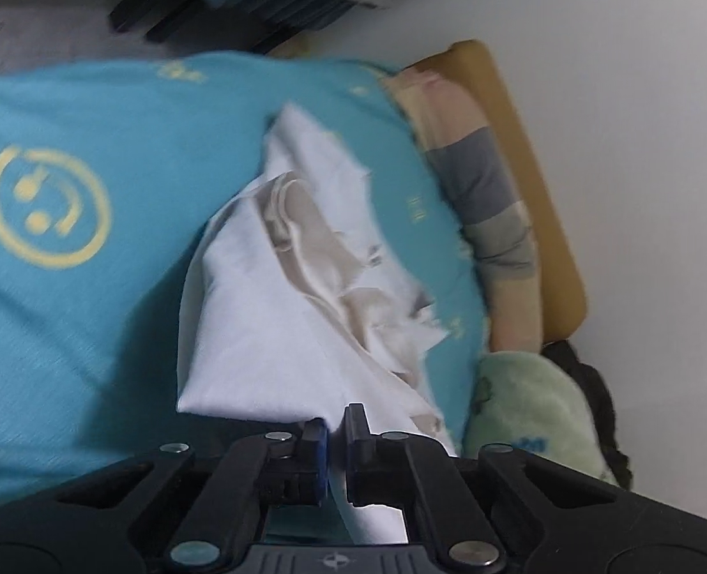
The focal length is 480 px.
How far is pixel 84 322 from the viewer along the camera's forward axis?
8.36 inches

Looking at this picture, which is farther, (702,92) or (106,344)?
(702,92)

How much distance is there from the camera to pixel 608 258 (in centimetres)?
124.0

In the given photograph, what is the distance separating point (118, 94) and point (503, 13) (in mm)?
1158

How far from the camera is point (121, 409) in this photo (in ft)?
0.71

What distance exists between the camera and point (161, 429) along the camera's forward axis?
9.08 inches

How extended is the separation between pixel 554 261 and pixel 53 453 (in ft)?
4.06

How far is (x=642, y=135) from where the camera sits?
3.546 feet

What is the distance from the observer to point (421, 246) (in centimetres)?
68.5

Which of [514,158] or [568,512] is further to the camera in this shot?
[514,158]

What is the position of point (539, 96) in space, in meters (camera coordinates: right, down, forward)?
(0.506, -0.515, 1.146)

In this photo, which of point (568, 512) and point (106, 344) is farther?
point (106, 344)

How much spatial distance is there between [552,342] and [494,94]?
697 mm

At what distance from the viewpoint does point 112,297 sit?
0.23 meters

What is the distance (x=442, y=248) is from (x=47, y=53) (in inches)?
30.11

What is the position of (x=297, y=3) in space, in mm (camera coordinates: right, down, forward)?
(-119, -630, 916)

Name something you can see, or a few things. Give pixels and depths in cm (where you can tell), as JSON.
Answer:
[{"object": "white garment", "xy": [262, 328]}, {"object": "turquoise sheet", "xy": [12, 316], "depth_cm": 17.7}, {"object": "white wall", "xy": [683, 110], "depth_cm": 101.0}, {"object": "green pillow", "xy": [524, 404], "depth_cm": 63.5}]

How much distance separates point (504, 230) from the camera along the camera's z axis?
90.3 cm
